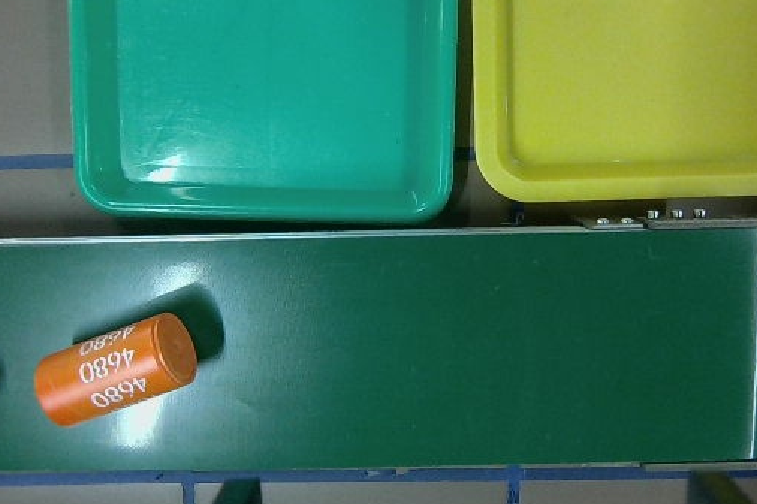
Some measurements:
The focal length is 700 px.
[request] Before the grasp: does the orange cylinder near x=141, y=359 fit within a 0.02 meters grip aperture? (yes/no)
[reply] No.
